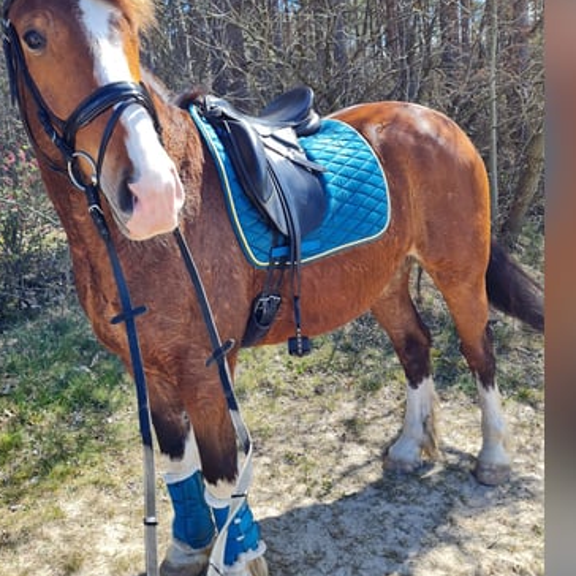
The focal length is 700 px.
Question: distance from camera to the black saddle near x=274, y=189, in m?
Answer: 1.87 m

